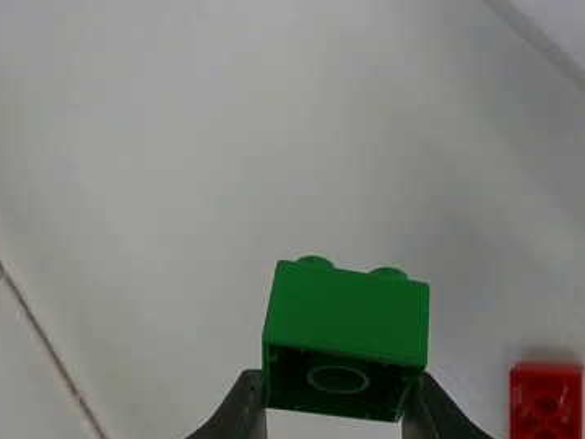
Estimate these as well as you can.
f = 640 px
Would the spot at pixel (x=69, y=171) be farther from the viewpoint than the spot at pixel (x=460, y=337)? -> Yes.
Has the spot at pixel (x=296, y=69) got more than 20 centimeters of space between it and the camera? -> Yes.
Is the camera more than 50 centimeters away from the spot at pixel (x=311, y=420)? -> No.
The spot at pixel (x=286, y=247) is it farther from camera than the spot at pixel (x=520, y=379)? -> Yes.
